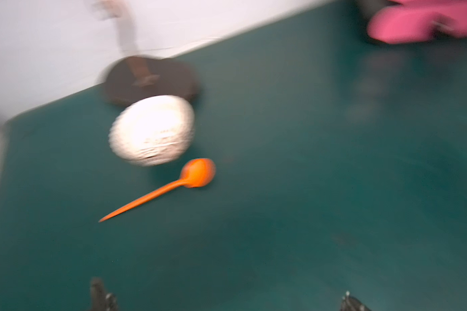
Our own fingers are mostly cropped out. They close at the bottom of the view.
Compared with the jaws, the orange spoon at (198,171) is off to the left.
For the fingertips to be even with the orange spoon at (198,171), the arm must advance 23.4 cm.
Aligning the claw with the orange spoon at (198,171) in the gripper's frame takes 4.5 cm to the left and 4.7 cm down.
